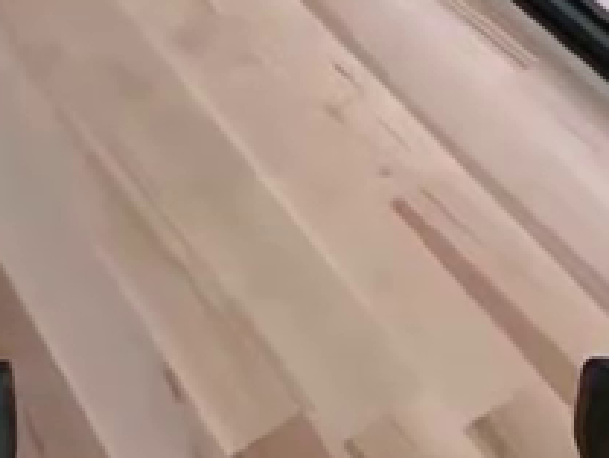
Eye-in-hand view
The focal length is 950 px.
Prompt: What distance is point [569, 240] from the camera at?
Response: Roughly 18.4 in from the viewpoint.

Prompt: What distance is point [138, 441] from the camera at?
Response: Roughly 16.3 in from the viewpoint.

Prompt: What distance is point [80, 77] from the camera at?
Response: Roughly 21.2 in from the viewpoint.

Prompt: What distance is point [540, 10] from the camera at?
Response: Roughly 21.6 in from the viewpoint.

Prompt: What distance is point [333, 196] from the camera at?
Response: Roughly 19.1 in from the viewpoint.

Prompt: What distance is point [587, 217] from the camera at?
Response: Roughly 18.7 in from the viewpoint.

